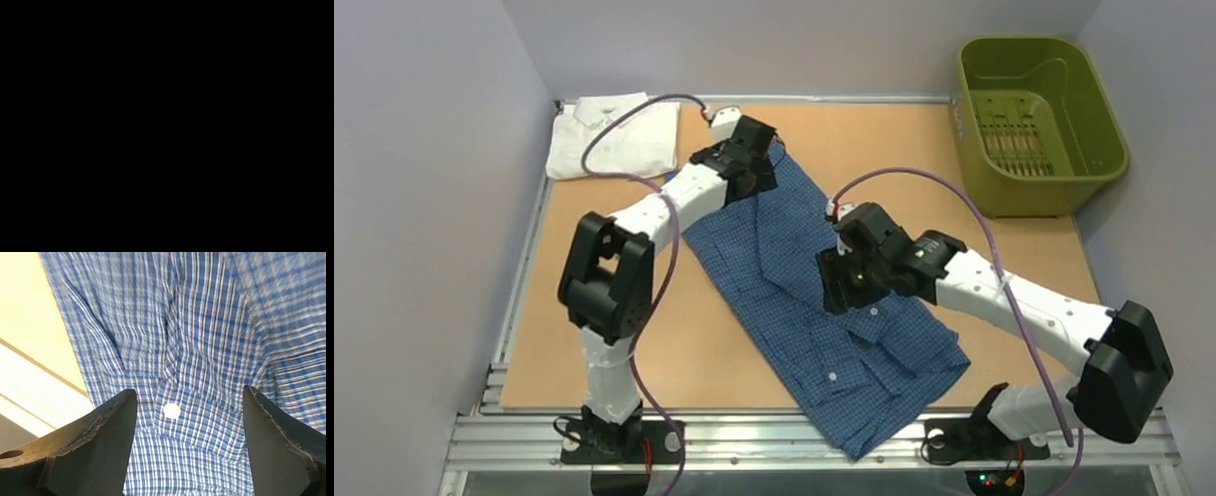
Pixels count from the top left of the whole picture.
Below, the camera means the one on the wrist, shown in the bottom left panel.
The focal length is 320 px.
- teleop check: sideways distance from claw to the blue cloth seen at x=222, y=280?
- right by 1.9 cm
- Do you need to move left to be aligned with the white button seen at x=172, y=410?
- yes
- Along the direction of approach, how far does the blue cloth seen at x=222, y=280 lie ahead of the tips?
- 7.6 cm
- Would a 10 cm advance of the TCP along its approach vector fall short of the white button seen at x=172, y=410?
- no
